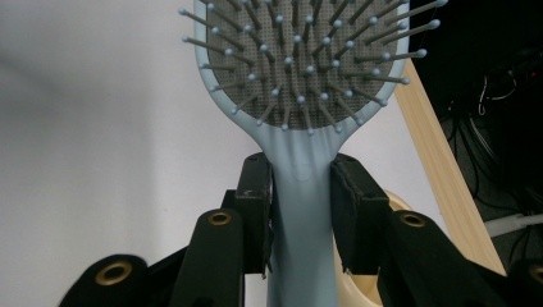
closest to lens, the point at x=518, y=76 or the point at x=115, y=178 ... the point at x=115, y=178
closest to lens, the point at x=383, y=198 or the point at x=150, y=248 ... the point at x=383, y=198
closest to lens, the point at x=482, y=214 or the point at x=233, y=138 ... the point at x=233, y=138
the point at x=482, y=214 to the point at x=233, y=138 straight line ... 144.3 cm
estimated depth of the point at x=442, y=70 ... 123.8 cm
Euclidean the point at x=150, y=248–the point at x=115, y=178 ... 7.2 cm
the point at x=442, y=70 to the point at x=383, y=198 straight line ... 143.5 cm
